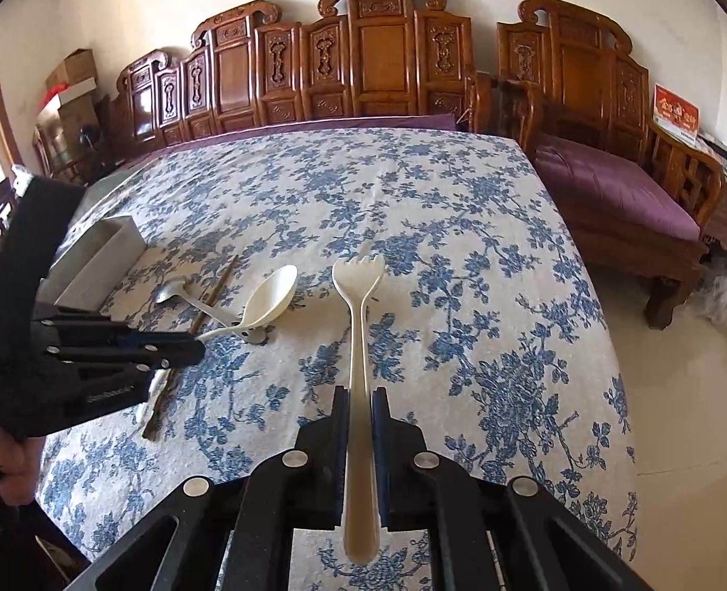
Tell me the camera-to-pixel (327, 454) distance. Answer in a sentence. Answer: I'd estimate 81mm.
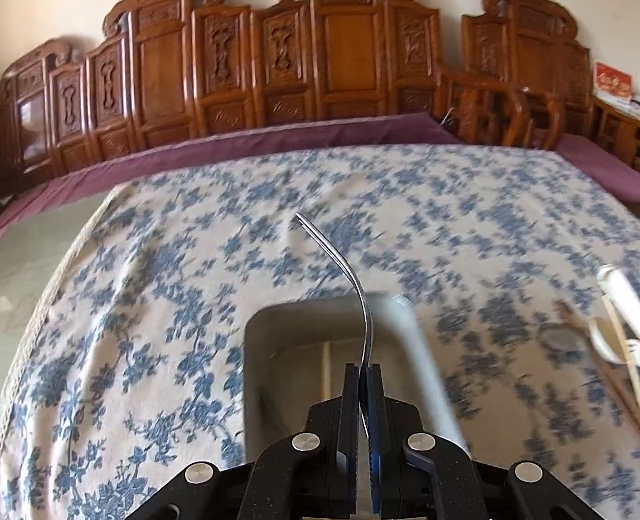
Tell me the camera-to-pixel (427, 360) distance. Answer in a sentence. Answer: I'd estimate 209mm.
